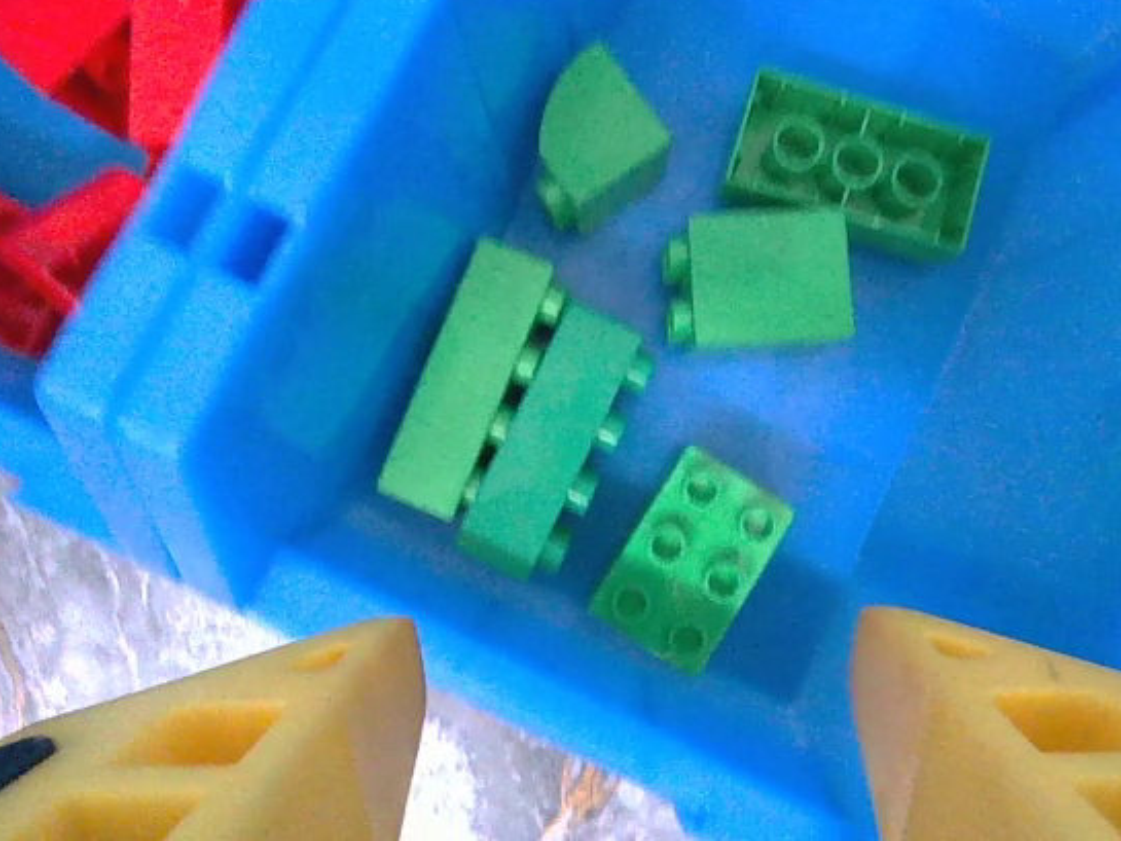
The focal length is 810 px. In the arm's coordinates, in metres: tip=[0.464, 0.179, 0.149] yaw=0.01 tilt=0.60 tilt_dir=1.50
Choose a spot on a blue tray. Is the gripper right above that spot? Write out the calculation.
Blue tray: pixel (1035, 455)
Spot straight below the gripper: (616, 562)
Offset right in the image ≈ 0.084 m
Offset up in the image ≈ 0.022 m
Image right, in the arm's axes = (cos(yaw), sin(yaw)) = (cos(0.01), sin(0.01)) = (1.000, 0.010)
Image up, in the arm's axes = (-sin(yaw), cos(yaw)) = (-0.010, 1.000)
Move = offset right × image right + offset up × image up = 0.084 × (1.000, 0.010) + 0.022 × (-0.010, 1.000) = (0.084, 0.023) m
New position = tip + move = (0.464, 0.179) + (0.084, 0.023) = (0.548, 0.202) m
Length of the move = √(0.084² + 0.023²) = 0.087 m
Lined up (within 0.02 m)? 0.087 ≥ 0.02, so no
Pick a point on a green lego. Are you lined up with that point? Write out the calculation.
Green lego: pixel (675, 589)
Spot straight below the gripper: (616, 562)
Offset right in the image ≈ 0.014 m
Offset up in the image ≈ -0.007 m
Image right, in the arm's axes = (cos(yaw), sin(yaw)) = (cos(0.01), sin(0.01)) = (1.000, 0.010)
Image up, in the arm's axes = (-sin(yaw), cos(yaw)) = (-0.010, 1.000)
Move = offset right × image right + offset up × image up = 0.014 × (1.000, 0.010) + (-0.007) × (-0.010, 1.000) = (0.014, -0.007) m
New position = tip + move = (0.464, 0.179) + (0.014, -0.007) = (0.478, 0.172) m
Length of the move = √(0.014² + (-0.007)²) = 0.016 m
Lined up (within 0.02 m)? 0.016 < 0.02, so yes
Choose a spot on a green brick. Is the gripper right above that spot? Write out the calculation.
Green brick: pixel (762, 276)
Spot straight below the gripper: (616, 562)
Offset right in the image ≈ 0.036 m
Offset up in the image ≈ 0.067 m
Image right, in the arm's axes = (cos(yaw), sin(yaw)) = (cos(0.01), sin(0.01)) = (1.000, 0.010)
Image up, in the arm's axes = (-sin(yaw), cos(yaw)) = (-0.010, 1.000)
Move = offset right × image right + offset up × image up = 0.036 × (1.000, 0.010) + 0.067 × (-0.010, 1.000) = (0.035, 0.067) m
New position = tip + move = (0.464, 0.179) + (0.035, 0.067) = (0.499, 0.246) m
Length of the move = √(0.035² + 0.067²) = 0.076 m
Lined up (within 0.02 m)? 0.076 ≥ 0.02, so no
